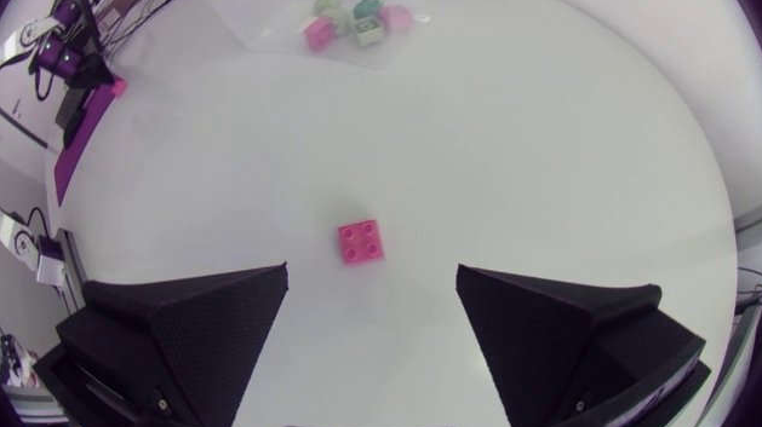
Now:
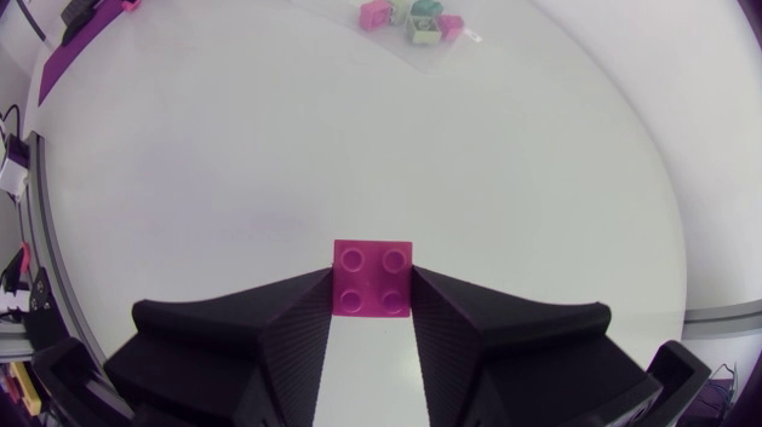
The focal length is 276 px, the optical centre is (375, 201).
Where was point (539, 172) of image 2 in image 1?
[523, 123]
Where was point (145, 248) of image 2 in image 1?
hidden
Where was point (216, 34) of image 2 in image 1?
[192, 100]
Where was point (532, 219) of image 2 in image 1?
[528, 172]
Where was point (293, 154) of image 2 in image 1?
[278, 181]
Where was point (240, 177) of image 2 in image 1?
[239, 215]
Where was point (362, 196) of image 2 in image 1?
[347, 200]
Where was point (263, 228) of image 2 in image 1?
[267, 253]
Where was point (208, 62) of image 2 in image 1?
[192, 126]
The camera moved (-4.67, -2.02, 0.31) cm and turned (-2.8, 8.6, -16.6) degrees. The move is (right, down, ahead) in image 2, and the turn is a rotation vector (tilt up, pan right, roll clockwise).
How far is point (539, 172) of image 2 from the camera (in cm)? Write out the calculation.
In image 1: (523, 123)
Lens distortion: too large to triangulate
Depth by eye ≈ 26.8 cm
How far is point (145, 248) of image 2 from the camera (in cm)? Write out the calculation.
In image 1: hidden, so can't triangulate
Depth by eye ≈ 19.2 cm
